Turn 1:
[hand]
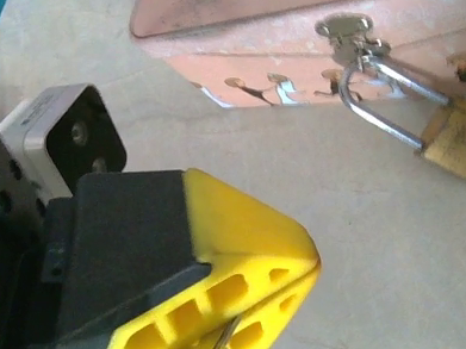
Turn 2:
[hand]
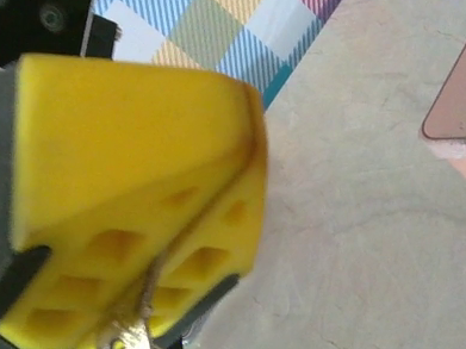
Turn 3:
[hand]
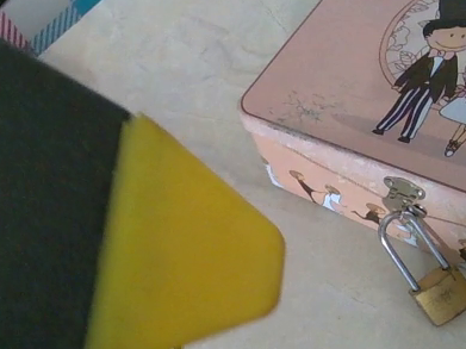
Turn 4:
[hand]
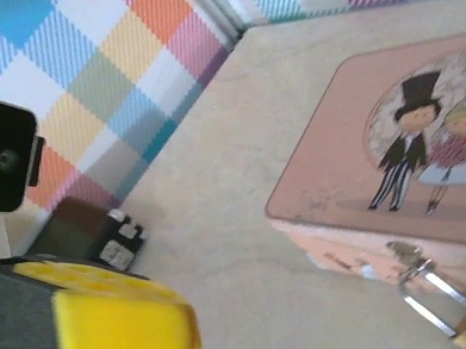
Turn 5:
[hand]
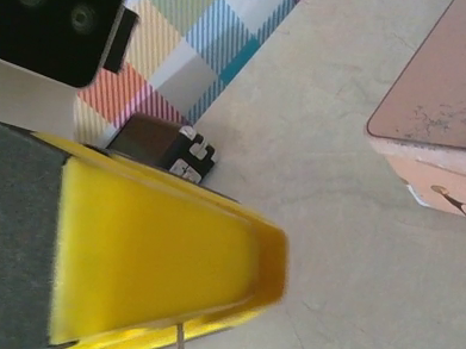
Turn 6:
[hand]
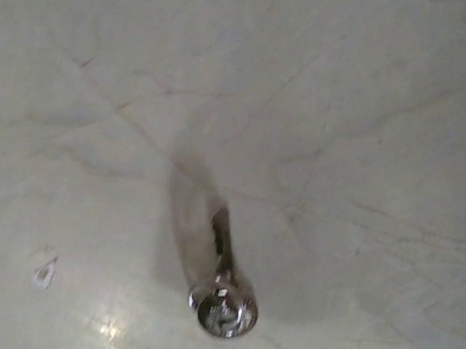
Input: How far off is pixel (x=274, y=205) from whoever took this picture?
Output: About 4.7 inches
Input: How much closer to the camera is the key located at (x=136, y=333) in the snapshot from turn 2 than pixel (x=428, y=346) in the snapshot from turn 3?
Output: 7.9 inches
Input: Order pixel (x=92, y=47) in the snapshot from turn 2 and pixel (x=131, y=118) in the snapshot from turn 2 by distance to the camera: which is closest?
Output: Pixel (x=131, y=118) in the snapshot from turn 2
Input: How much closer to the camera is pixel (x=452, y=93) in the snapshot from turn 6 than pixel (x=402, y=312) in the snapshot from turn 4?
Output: 9.9 inches
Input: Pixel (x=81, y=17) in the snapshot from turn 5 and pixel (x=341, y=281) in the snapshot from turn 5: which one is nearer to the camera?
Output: Pixel (x=81, y=17) in the snapshot from turn 5
